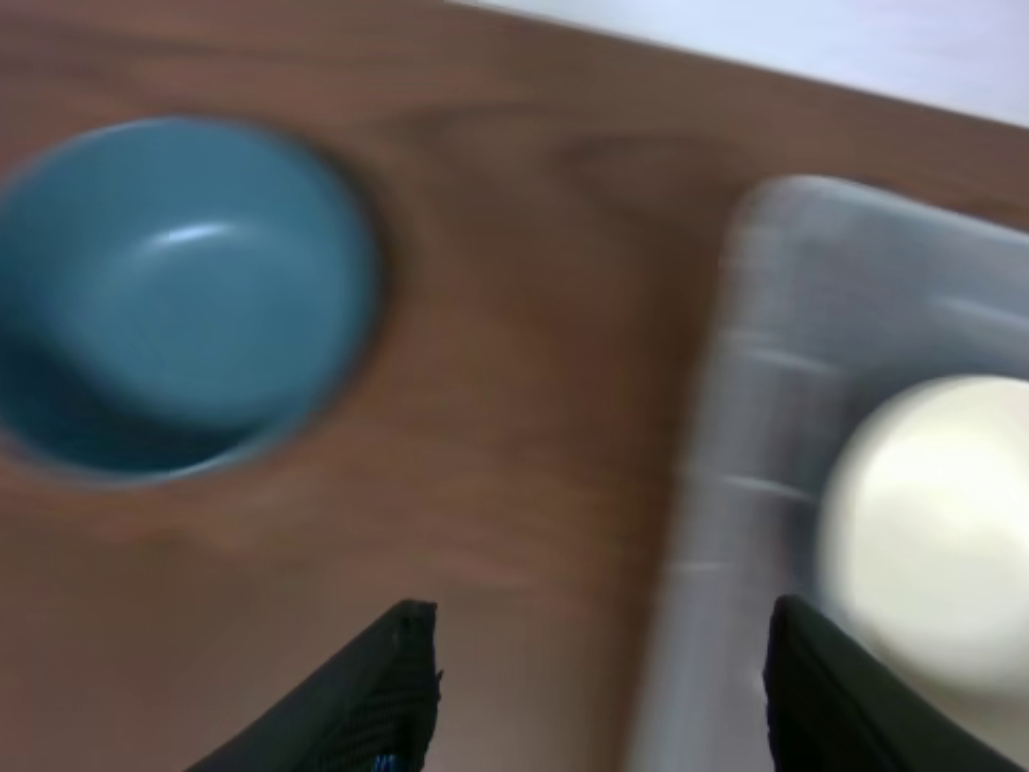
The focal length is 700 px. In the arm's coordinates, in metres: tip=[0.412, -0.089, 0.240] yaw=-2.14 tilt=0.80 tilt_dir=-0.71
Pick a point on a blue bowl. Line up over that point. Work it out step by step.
Blue bowl: pixel (168, 281)
Going straight down, the gripper lands at: (506, 629)
Error right in the image ~ -0.182 m
Error up in the image ~ 0.167 m
Image right, in the arm's axes = (cos(yaw), sin(yaw)) = (cos(-2.14), sin(-2.14)) = (-0.539, -0.842)
Image up, in the arm's axes = (-sin(yaw), cos(yaw)) = (0.842, -0.539)
Move = error right * image right + error up * image up = -0.182 * (-0.539, -0.842) + 0.167 * (0.842, -0.539) = (0.239, 0.063) m
New position = tip + move = (0.412, -0.089) + (0.239, 0.063) = (0.651, -0.026) m
Length of the move = sqrt(0.239**2 + 0.063**2) = 0.247 m
Lined up already (within 0.02 m)? 0.247 >= 0.02, so no
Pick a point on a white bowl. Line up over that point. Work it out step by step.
White bowl: pixel (1025, 580)
Going straight down, the gripper lands at: (506, 629)
Error right in the image ~ 0.242 m
Error up in the image ~ 0.022 m
Image right, in the arm's axes = (cos(yaw), sin(yaw)) = (cos(-2.14), sin(-2.14)) = (-0.539, -0.842)
Image up, in the arm's axes = (-sin(yaw), cos(yaw)) = (0.842, -0.539)
Move = error right * image right + error up * image up = 0.242 * (-0.539, -0.842) + 0.022 * (0.842, -0.539) = (-0.112, -0.216) m
New position = tip + move = (0.412, -0.089) + (-0.112, -0.216) = (0.300, -0.305) m
Length of the move = sqrt((-0.112)**2 + (-0.216)**2) = 0.243 m
Lined up already (within 0.02 m)? 0.243 >= 0.02, so no
